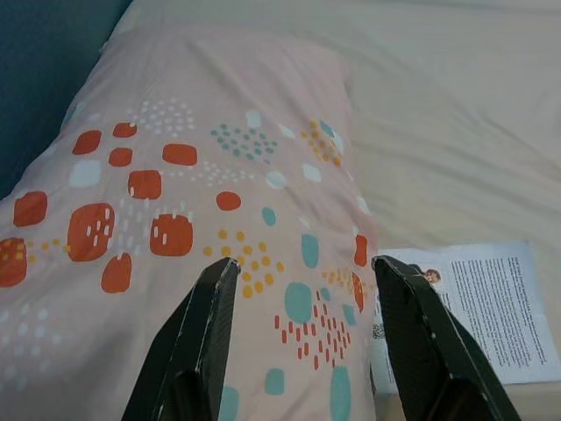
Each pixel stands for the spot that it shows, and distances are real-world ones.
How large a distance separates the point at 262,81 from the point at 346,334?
0.920 ft

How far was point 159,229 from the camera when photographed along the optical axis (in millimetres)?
263

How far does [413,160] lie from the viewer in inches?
20.46

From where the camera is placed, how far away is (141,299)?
240 millimetres

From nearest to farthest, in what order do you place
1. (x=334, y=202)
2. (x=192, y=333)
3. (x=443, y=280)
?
(x=192, y=333)
(x=334, y=202)
(x=443, y=280)

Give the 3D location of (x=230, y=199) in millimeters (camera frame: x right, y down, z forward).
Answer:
(-43, -7, 285)

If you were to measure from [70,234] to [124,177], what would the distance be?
2.26 inches

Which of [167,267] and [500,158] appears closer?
[167,267]

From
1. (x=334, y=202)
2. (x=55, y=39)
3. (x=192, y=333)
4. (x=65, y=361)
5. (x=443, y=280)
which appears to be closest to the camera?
(x=192, y=333)

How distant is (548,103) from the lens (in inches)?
25.51

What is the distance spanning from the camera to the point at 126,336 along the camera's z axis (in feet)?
0.751

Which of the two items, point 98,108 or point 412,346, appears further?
point 98,108

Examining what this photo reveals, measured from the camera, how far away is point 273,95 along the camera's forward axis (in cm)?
39.3

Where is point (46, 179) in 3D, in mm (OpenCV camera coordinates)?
(-186, -23, 279)

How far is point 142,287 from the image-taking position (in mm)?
244

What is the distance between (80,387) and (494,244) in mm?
433

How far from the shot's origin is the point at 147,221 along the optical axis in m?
0.265

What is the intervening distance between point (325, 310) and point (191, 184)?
14.5 cm

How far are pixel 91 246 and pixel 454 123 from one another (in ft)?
1.825

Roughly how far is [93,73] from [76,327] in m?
0.325

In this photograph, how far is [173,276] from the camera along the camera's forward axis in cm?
24.8

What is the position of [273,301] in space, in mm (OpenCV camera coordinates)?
(-8, 65, 255)

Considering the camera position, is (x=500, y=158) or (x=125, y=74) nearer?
(x=125, y=74)
